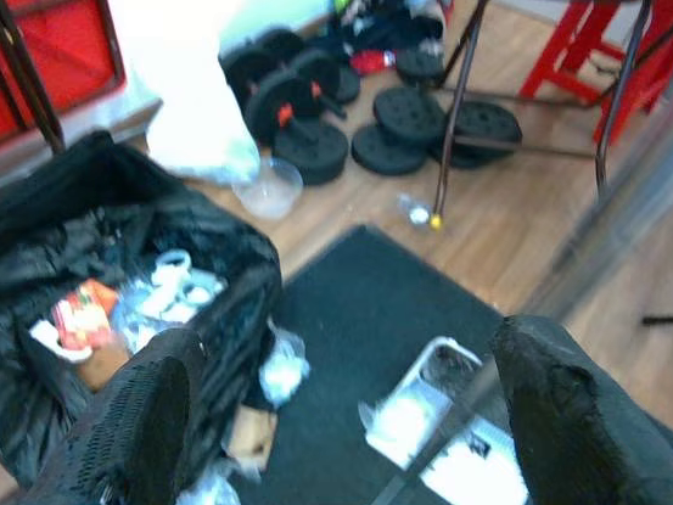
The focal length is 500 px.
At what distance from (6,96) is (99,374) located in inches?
22.01

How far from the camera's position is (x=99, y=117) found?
113.8 centimetres

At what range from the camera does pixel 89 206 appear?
2.789 ft

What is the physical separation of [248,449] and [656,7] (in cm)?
134.8

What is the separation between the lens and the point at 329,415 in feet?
2.794

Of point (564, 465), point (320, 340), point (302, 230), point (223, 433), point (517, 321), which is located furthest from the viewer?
point (302, 230)

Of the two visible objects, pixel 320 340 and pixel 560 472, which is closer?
pixel 560 472

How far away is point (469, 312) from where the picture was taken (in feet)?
3.400

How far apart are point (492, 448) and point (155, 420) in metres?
0.880

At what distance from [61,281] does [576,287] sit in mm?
786

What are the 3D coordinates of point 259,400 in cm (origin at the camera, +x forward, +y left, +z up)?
(83.6, 13.2, -25.5)

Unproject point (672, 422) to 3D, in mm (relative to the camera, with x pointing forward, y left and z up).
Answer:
(952, -644, -327)

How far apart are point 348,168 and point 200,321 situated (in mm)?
689

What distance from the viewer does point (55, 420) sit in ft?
1.954

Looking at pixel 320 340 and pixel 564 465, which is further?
pixel 320 340

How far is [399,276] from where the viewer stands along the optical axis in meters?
1.074

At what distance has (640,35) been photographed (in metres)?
1.104

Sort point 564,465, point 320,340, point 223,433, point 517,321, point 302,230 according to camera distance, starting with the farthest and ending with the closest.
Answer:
point 302,230, point 320,340, point 223,433, point 517,321, point 564,465

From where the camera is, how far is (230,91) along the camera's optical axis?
1125 mm

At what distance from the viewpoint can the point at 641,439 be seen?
6.7 centimetres

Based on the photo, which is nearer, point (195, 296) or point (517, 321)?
point (517, 321)

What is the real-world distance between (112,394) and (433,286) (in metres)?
1.025

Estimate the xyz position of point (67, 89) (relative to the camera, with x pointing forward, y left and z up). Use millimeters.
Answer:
(990, 548, 332)
